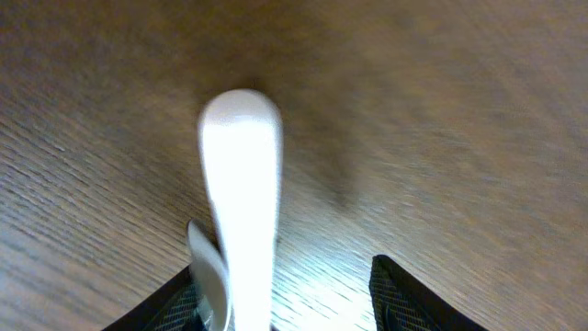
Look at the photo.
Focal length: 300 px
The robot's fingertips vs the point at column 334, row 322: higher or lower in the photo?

higher

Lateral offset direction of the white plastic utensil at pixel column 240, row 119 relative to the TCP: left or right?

left

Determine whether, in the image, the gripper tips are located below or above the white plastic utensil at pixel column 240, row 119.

below

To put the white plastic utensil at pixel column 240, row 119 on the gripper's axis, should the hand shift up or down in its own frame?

up

